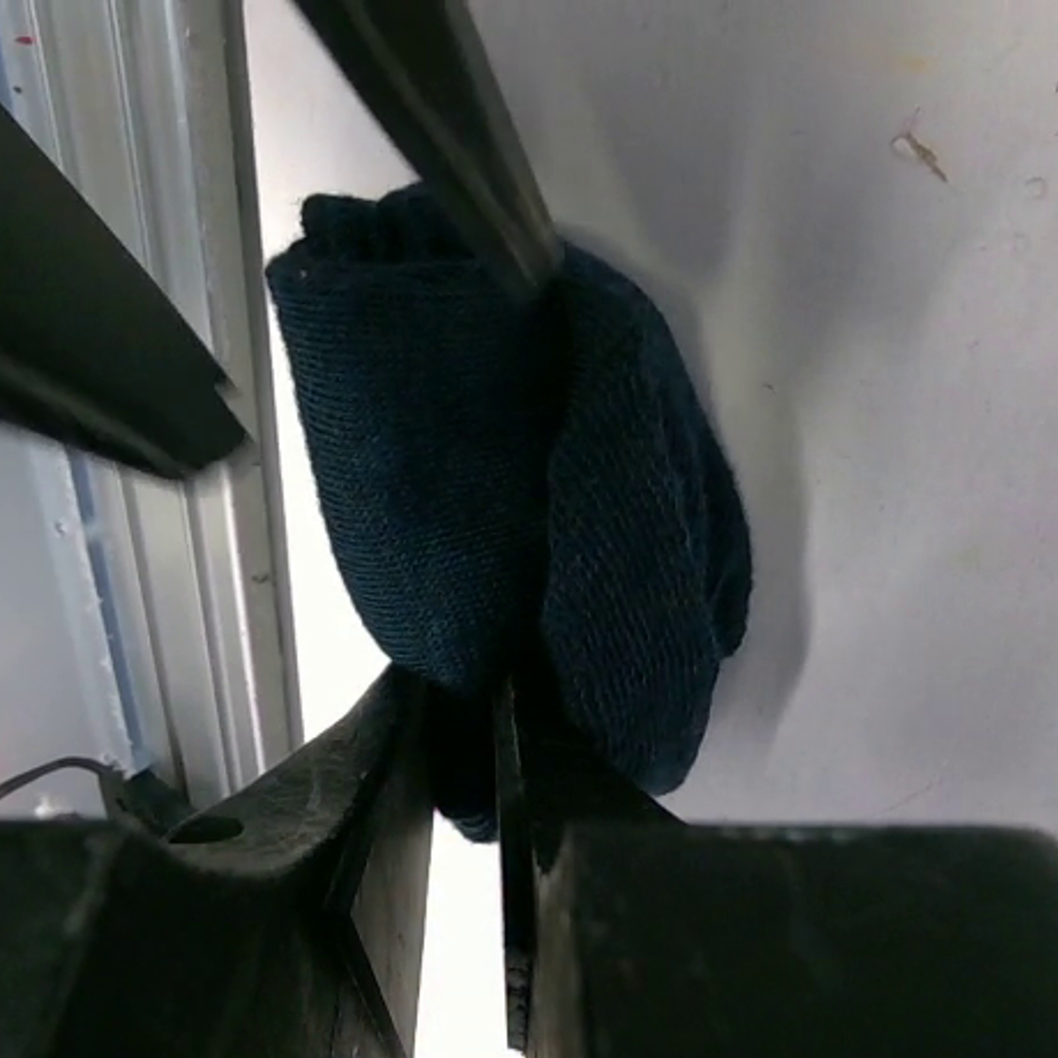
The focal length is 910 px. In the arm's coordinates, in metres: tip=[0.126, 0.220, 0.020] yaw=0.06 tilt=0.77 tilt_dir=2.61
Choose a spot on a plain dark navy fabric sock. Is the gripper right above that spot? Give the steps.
Plain dark navy fabric sock: at (524, 482)
Where the gripper would land: (514, 629)
Gap right in the picture ≈ 0.020 m
Gap up in the picture ≈ 0.041 m
Picture right, in the arm's axes = (cos(yaw), sin(yaw)) = (cos(0.06), sin(0.06)) = (0.998, 0.060)
Picture up, in the arm's axes = (-sin(yaw), cos(yaw)) = (-0.060, 0.998)
Move = gap right * picture right + gap up * picture up = 0.020 * (0.998, 0.060) + 0.041 * (-0.060, 0.998) = (0.018, 0.042) m
Target = tip + move = (0.126, 0.220) + (0.018, 0.042) = (0.144, 0.262) m
Length of the move = sqrt(0.018^2 + 0.042^2) = 0.046 m
Lined up (within 0.02 m)? 0.046 >= 0.02, so no
